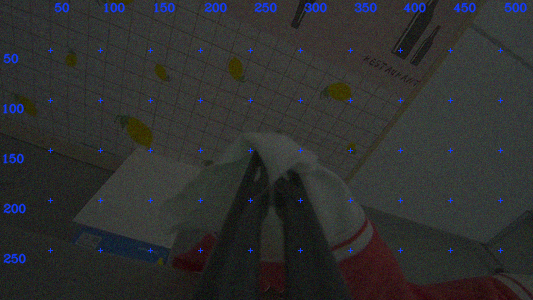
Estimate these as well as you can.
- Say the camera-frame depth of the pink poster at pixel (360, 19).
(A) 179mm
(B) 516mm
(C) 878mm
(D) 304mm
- B
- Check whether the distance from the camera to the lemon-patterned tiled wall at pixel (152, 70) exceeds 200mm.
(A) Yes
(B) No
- A
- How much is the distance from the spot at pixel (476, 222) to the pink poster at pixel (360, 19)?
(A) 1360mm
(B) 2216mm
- A
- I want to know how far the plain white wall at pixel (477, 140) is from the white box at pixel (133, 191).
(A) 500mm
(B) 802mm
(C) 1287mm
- C
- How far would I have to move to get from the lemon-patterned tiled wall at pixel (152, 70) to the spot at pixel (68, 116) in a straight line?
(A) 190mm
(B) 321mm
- B
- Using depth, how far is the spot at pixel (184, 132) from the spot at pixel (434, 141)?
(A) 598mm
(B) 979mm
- B
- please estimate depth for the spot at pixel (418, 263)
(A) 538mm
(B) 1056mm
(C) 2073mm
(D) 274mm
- B
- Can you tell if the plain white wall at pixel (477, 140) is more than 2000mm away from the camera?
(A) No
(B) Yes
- A
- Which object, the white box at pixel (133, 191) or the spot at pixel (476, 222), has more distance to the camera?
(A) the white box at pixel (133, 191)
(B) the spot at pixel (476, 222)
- B
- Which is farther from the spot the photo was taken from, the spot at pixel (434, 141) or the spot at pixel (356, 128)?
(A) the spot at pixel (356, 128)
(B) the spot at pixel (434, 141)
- B
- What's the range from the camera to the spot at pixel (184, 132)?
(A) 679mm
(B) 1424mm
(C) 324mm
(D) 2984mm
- A
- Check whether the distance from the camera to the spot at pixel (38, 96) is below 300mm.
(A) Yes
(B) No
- B
